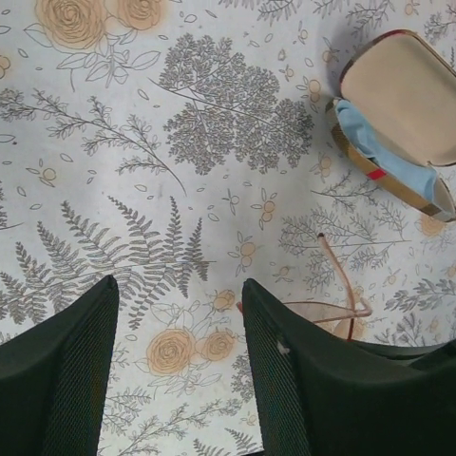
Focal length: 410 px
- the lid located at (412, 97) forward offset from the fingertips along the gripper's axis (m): 0.210
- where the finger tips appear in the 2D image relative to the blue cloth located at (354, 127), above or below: below
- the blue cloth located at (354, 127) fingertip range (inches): 8.7
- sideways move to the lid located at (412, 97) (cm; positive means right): +18.2
